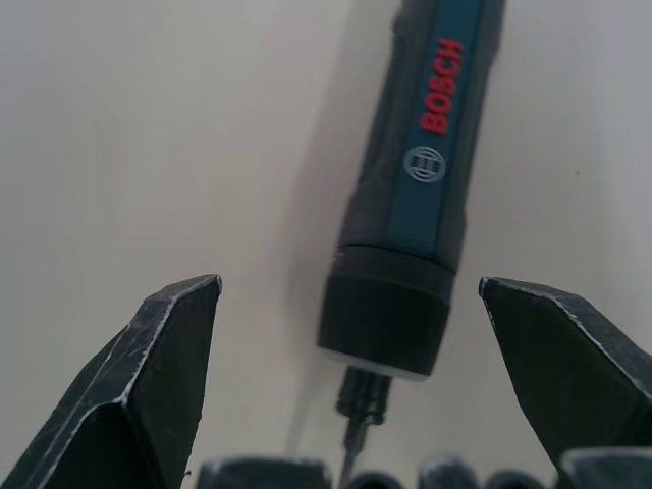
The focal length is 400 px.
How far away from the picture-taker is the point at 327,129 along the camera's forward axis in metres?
0.16

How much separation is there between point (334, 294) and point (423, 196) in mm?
38

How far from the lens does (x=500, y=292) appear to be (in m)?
0.10

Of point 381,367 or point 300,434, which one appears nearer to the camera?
point 381,367

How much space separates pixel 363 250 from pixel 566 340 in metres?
0.05

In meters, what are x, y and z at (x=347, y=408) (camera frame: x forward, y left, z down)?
(0.118, -0.006, 0.049)

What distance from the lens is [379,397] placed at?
0.12 m

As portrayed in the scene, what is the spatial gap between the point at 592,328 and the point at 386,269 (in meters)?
0.05

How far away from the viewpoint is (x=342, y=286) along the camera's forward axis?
10.9cm

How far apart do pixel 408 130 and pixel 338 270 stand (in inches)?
1.82

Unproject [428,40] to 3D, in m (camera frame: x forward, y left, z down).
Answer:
(0.129, -0.033, -0.065)

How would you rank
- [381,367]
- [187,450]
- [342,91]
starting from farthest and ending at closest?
[342,91]
[381,367]
[187,450]

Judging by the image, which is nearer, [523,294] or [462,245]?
[523,294]

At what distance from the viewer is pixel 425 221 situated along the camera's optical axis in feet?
0.37

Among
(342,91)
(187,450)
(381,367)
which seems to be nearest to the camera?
(187,450)

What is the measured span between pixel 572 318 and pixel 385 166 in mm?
65

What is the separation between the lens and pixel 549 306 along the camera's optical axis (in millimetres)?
77

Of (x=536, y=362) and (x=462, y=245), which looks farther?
(x=462, y=245)

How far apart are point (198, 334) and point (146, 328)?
1.9cm

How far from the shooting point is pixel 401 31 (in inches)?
5.36

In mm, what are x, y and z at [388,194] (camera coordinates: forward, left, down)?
(114, -17, -14)

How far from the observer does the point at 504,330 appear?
99 mm

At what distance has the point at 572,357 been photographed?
7.0cm
